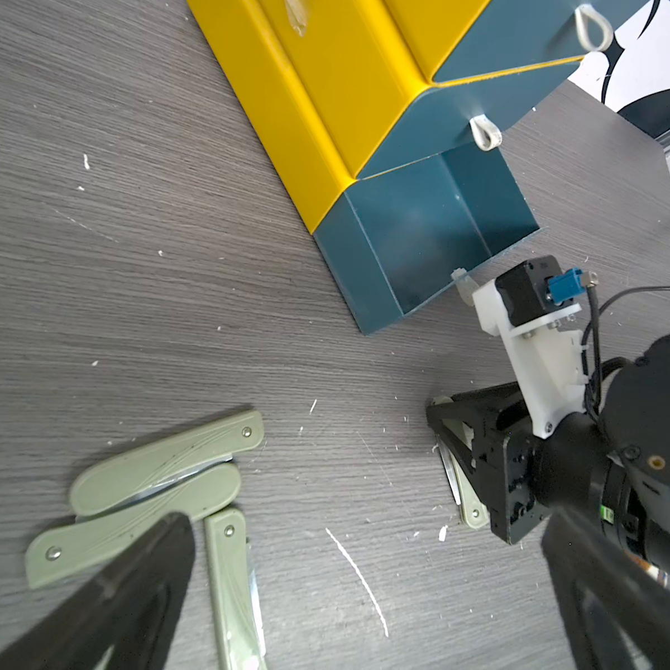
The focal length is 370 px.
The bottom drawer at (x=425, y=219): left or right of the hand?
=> right
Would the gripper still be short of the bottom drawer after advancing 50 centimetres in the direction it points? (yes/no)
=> no
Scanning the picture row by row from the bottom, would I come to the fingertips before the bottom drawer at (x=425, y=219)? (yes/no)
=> yes
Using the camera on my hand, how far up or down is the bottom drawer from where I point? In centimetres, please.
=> up: 0.8 centimetres
